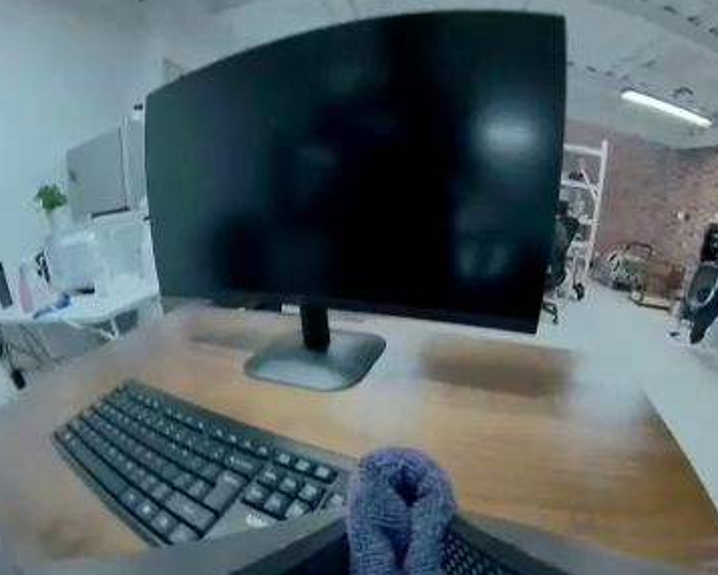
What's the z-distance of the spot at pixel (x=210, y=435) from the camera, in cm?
Roughly 27 centimeters from the viewpoint.

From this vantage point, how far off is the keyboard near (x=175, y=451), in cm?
24 centimeters from the camera.

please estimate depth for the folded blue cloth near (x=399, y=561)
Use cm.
Looks like 6 centimeters.

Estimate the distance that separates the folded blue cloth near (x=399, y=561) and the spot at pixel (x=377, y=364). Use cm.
Roughly 37 centimeters.

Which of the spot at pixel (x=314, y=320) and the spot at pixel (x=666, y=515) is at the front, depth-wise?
The spot at pixel (x=666, y=515), it seems.

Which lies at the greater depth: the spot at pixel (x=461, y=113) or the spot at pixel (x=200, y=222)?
The spot at pixel (x=200, y=222) is further.

